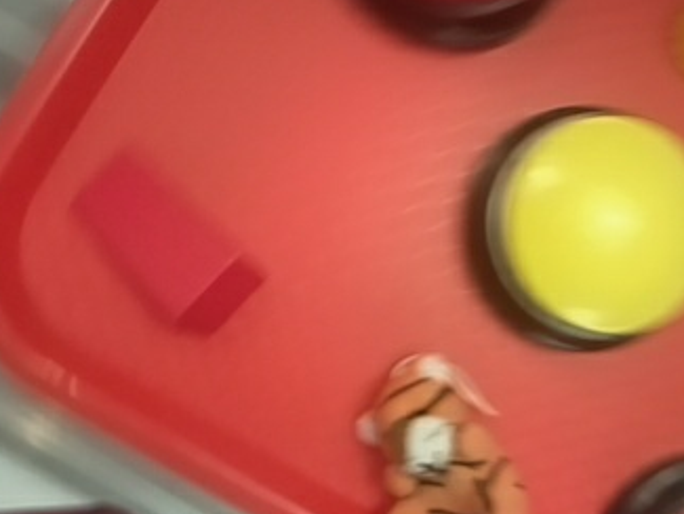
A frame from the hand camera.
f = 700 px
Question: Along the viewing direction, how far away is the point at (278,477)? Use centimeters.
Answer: 24.4

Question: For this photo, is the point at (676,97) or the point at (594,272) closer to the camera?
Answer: point at (594,272)

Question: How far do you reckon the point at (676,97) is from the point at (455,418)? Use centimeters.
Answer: 15.8

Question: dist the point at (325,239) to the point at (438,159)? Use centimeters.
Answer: 5.2

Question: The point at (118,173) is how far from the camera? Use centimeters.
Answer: 25.7

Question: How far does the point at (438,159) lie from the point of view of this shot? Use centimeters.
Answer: 26.3

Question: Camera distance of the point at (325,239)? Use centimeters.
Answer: 25.9

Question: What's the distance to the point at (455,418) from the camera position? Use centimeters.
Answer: 23.0

